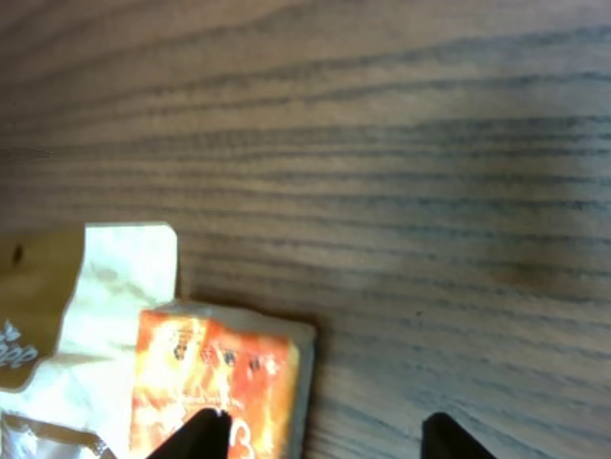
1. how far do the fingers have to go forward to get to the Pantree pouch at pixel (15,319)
Around 0.083 meters to go.
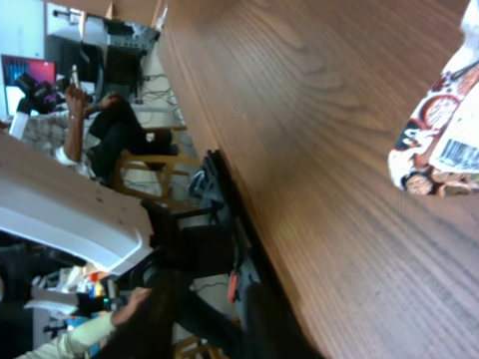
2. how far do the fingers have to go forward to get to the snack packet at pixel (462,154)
Around 0.089 meters to go.
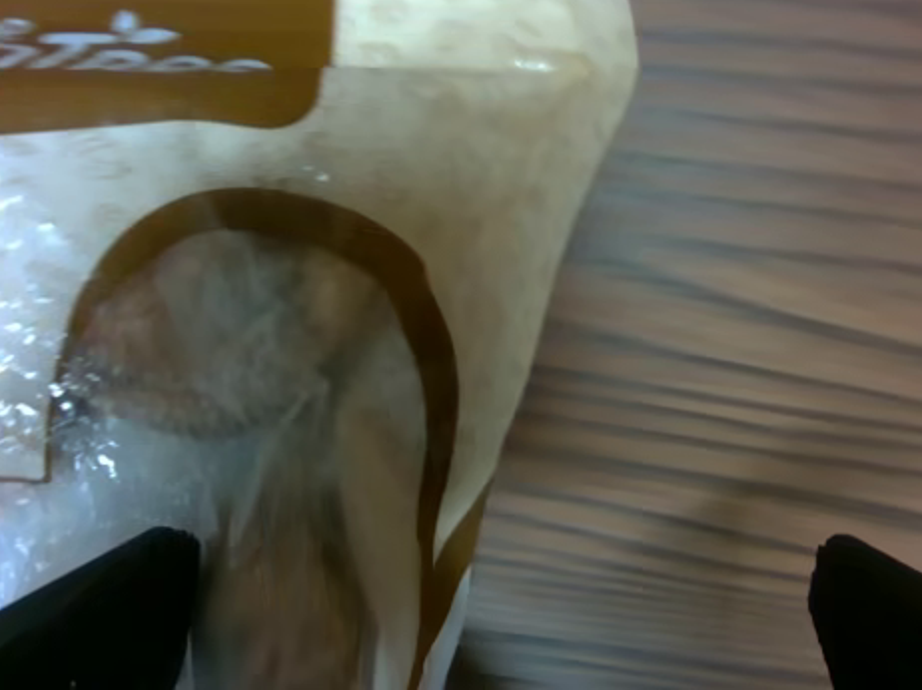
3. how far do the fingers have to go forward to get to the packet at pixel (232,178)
Around 0.029 meters to go.
